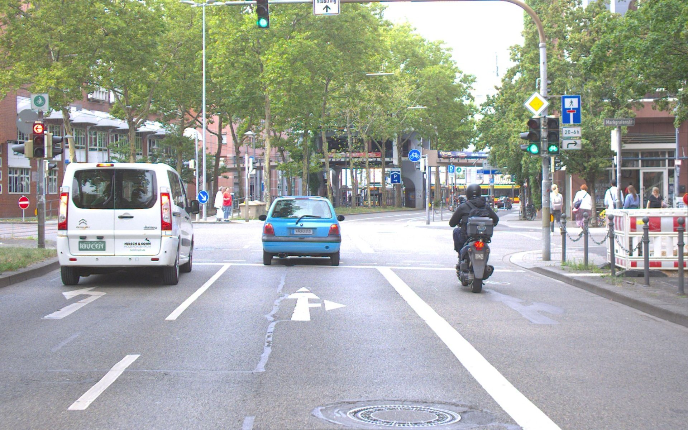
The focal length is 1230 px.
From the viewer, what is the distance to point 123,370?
10.4 m

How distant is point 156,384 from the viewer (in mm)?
9736

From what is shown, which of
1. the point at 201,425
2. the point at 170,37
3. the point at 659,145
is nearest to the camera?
the point at 201,425

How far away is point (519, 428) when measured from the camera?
801 centimetres

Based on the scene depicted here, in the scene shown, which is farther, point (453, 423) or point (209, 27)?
point (209, 27)

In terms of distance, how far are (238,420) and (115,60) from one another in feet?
221

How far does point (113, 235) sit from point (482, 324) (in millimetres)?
6912

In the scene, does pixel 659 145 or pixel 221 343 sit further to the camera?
pixel 659 145

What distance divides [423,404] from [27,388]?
10.1ft

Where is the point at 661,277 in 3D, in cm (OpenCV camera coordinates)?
(478, 100, 1836)

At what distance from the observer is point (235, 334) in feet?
42.9

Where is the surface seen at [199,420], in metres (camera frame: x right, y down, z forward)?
(-0.95, 1.40, 8.21)

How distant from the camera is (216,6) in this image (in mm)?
68144

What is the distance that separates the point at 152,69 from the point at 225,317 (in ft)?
209

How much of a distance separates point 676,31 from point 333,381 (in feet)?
58.3

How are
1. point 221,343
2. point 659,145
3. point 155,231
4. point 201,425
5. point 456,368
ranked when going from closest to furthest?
point 201,425 < point 456,368 < point 221,343 < point 155,231 < point 659,145

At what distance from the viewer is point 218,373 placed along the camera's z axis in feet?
33.8

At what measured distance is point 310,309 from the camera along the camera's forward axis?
1567cm

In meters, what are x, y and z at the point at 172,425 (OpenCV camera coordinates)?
(-1.12, 1.40, 8.08)

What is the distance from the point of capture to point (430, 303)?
16.9m

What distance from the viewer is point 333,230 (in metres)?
23.8

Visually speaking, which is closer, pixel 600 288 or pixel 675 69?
pixel 600 288

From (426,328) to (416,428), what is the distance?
5.63m
